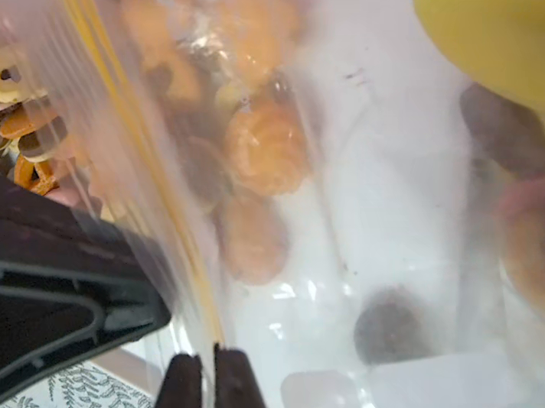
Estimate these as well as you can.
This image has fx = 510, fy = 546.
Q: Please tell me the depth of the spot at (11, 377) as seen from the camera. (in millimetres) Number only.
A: 117
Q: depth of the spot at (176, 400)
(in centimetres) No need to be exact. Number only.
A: 9
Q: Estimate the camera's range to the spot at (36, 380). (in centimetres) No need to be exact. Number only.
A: 12
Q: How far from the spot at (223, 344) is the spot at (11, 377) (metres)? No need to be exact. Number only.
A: 0.05
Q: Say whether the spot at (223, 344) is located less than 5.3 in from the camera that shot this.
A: Yes.
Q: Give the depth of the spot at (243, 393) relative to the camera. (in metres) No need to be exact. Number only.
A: 0.09
